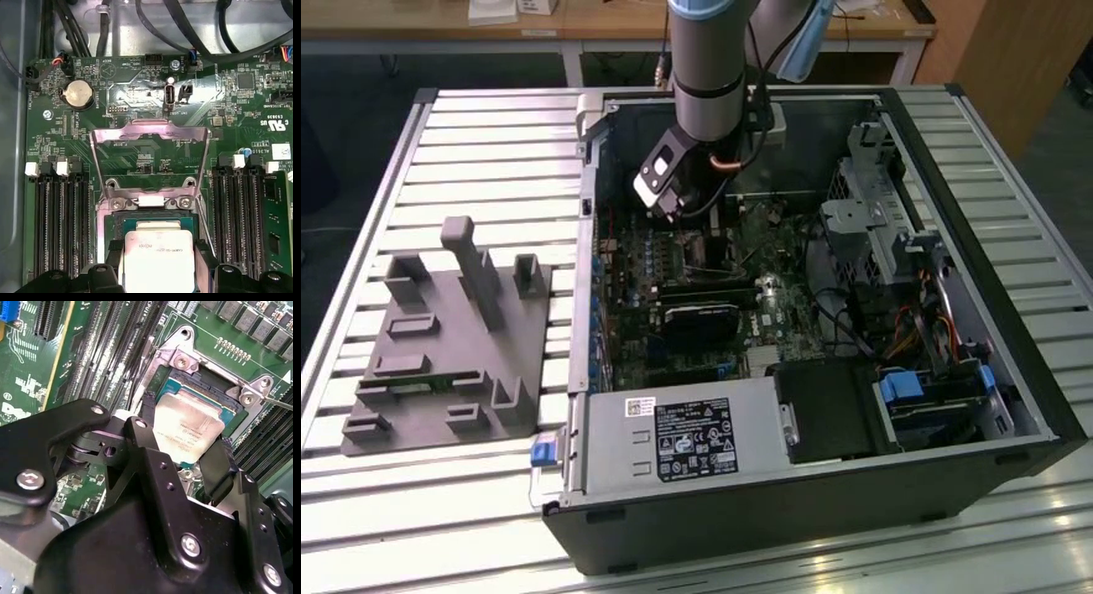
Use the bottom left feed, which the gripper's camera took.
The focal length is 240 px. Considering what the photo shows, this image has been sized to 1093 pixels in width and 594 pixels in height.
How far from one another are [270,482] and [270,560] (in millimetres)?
129

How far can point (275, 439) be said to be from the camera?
0.527 ft

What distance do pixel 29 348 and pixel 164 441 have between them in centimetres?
9.5

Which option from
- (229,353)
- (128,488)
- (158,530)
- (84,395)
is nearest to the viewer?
(158,530)

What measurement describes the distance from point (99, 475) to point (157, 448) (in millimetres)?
110

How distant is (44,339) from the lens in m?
0.129

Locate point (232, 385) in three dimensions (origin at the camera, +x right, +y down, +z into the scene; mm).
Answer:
(52, -37, 142)

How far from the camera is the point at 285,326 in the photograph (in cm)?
12.1

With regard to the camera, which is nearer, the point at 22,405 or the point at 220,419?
the point at 220,419

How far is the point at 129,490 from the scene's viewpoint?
9.1 centimetres

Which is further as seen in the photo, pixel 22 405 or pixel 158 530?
pixel 22 405

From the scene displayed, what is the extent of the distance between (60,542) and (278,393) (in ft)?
0.472

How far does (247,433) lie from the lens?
161 mm

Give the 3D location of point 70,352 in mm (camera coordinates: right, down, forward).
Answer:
(-38, -48, 123)

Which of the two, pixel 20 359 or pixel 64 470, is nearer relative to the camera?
pixel 64 470

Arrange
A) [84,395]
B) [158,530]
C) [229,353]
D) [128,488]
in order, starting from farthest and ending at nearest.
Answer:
1. [84,395]
2. [229,353]
3. [128,488]
4. [158,530]

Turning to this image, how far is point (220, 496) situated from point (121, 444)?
2.24 inches

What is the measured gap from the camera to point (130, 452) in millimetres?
98

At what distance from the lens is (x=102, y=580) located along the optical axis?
5.2cm

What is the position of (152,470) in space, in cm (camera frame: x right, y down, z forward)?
(0.2, 0.8, 8.0)

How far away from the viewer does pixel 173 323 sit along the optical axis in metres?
0.127

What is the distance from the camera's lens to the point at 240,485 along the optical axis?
10.9 centimetres

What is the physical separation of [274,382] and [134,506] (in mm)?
119
